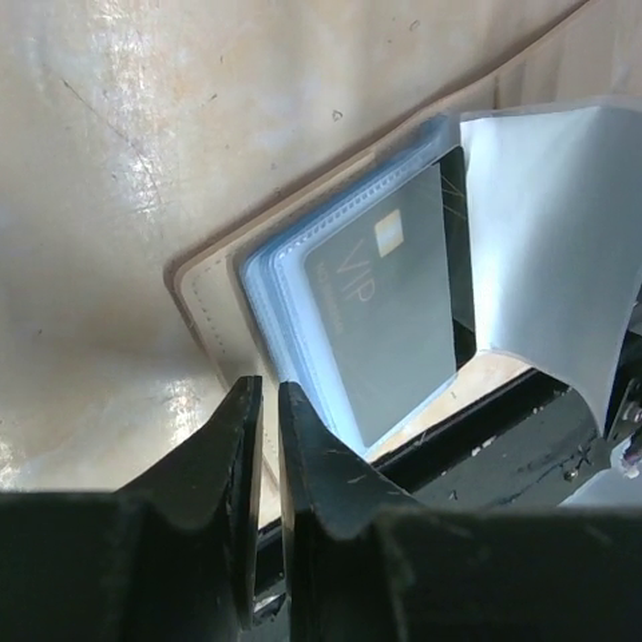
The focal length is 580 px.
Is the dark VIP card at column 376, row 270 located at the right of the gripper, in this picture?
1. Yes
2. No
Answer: 1. Yes
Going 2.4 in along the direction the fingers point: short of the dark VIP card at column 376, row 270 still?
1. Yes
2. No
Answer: 2. No
